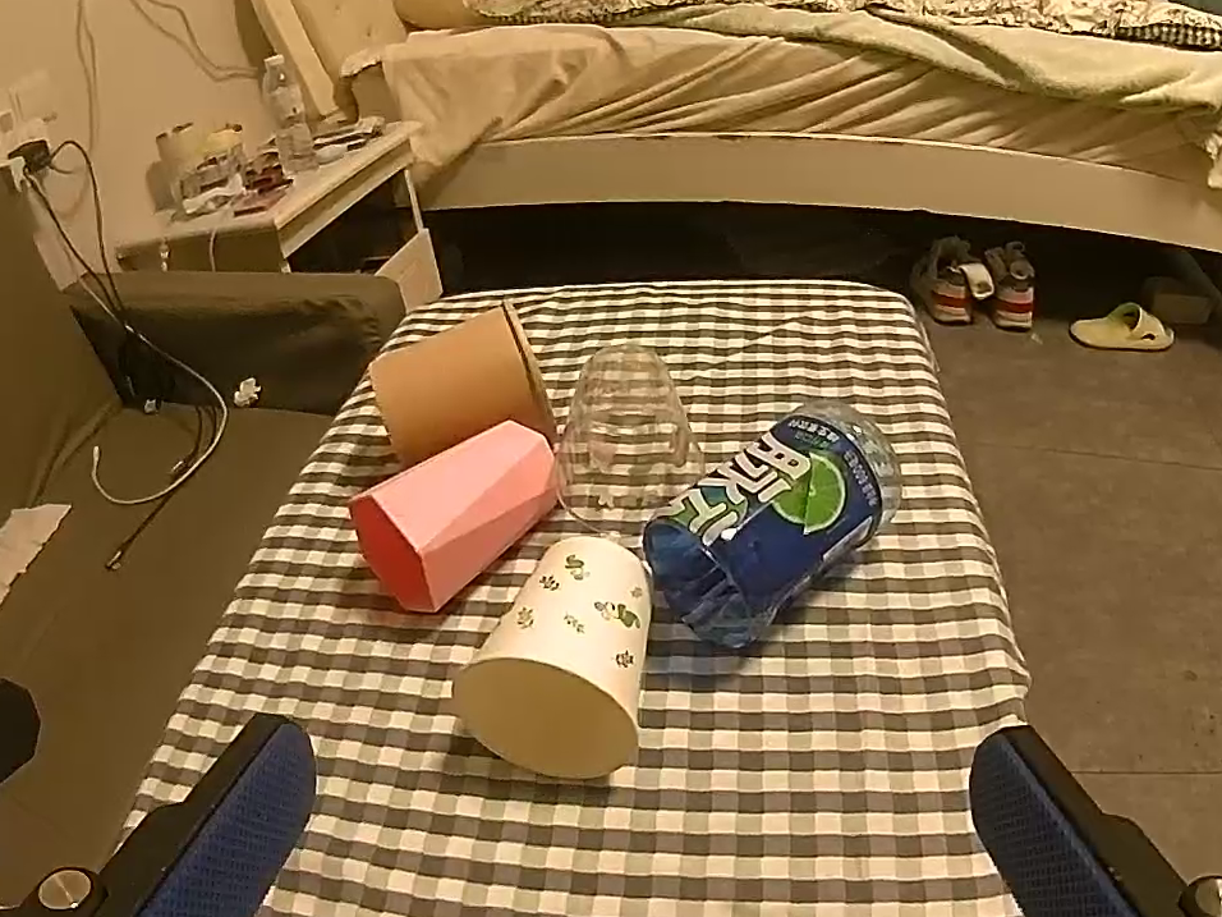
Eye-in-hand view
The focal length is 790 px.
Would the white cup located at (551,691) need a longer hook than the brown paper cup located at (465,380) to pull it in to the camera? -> No.
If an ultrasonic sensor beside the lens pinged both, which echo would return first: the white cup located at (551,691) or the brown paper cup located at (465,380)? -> The white cup.
